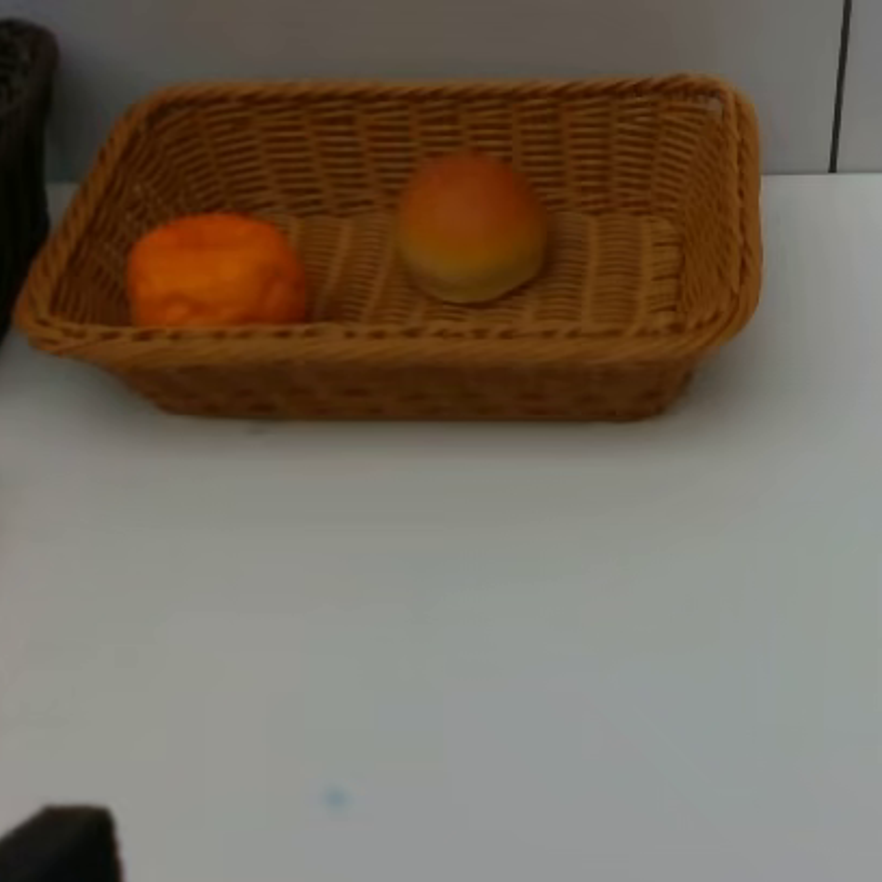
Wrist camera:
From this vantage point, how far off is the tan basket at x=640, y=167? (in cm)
About 61.9 cm
